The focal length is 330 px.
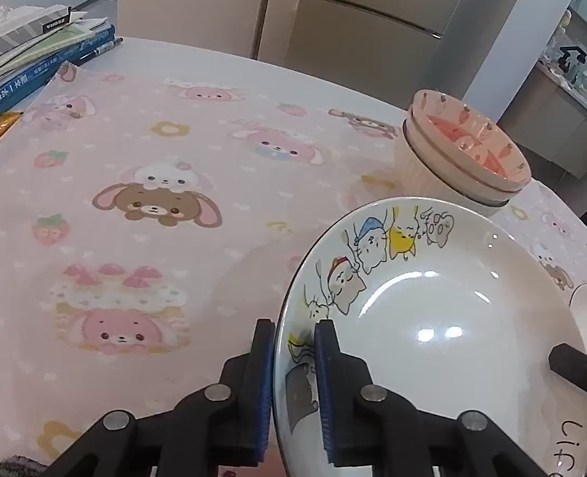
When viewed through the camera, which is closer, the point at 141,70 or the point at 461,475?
the point at 461,475

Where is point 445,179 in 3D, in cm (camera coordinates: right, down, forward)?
(11.2, -4.4, 22.6)

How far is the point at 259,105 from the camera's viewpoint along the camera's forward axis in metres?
0.334

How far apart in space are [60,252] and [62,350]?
6.9 centimetres

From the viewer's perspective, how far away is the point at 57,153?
231mm

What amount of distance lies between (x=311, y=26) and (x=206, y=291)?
3.521 feet

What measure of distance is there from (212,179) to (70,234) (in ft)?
0.384

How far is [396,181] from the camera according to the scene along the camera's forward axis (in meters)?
0.310

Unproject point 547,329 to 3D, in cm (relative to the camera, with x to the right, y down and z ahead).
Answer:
(16.6, 5.9, 16.5)

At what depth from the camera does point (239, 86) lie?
0.350m

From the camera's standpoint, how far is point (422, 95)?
25.9 centimetres

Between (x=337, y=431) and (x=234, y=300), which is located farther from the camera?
(x=234, y=300)

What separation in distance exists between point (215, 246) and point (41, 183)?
0.522 feet

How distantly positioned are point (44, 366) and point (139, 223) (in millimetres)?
117

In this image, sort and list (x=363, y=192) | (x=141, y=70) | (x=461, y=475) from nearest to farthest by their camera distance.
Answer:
(x=461, y=475) → (x=363, y=192) → (x=141, y=70)

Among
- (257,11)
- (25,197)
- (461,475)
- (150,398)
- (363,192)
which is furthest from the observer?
(257,11)

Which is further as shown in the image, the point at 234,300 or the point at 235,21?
the point at 235,21

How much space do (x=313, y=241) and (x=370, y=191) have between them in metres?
0.086

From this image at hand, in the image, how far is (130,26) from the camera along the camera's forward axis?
132.2 centimetres

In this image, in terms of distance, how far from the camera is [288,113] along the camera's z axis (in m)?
0.336

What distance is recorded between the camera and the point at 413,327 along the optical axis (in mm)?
165

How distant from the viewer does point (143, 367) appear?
15.9 cm

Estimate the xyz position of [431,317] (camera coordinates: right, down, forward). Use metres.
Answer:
(0.077, 0.044, 0.172)
